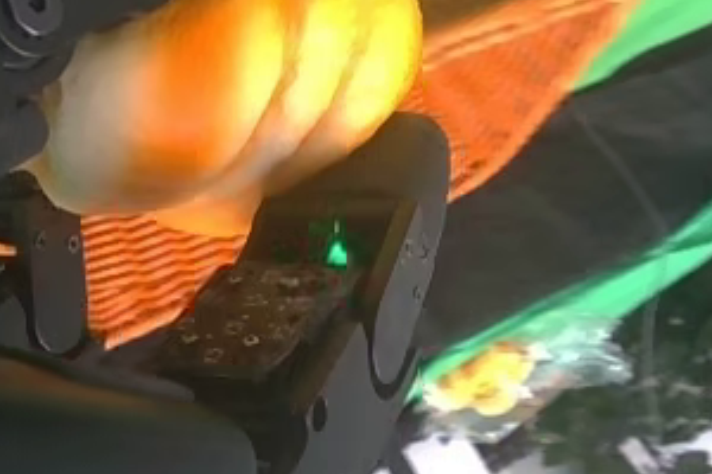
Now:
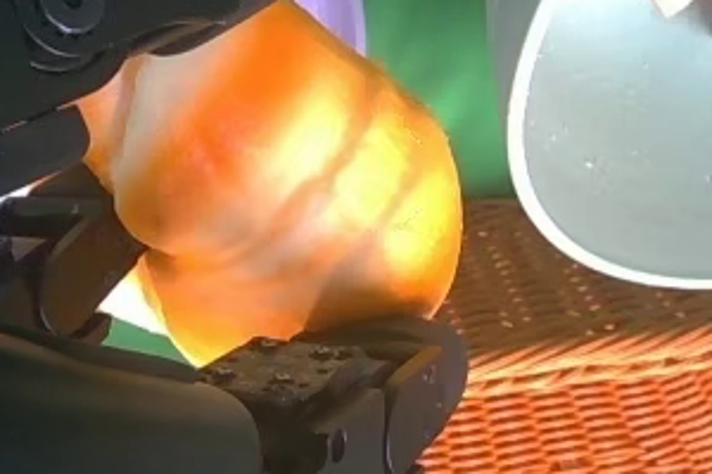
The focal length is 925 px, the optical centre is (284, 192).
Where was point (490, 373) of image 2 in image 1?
hidden
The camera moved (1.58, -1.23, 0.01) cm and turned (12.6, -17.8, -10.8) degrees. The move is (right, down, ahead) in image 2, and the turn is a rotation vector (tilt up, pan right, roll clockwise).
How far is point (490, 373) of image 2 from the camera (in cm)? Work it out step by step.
Same point in image 1: hidden, so can't triangulate
Depth by eye ≈ 27.9 cm
